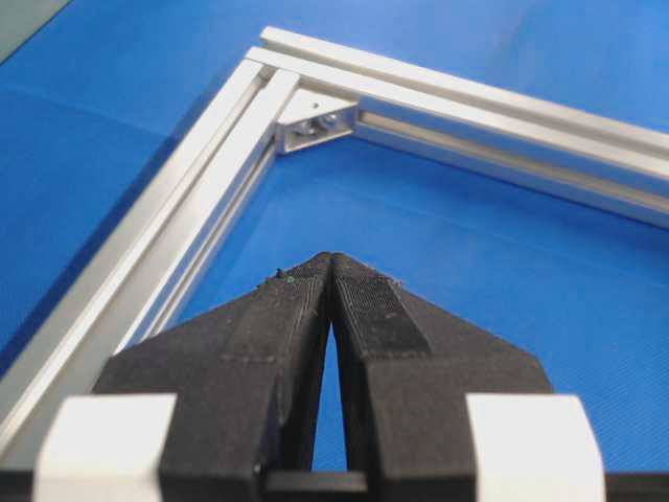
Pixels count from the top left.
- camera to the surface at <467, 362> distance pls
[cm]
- 7.6 centimeters.
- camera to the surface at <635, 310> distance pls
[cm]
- 27.1 centimeters.
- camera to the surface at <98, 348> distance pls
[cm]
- 21.3 centimeters.
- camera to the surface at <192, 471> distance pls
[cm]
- 6.1 centimeters.
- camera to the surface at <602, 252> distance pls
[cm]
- 28.9 centimeters.
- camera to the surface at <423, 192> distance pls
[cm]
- 30.1 centimeters.
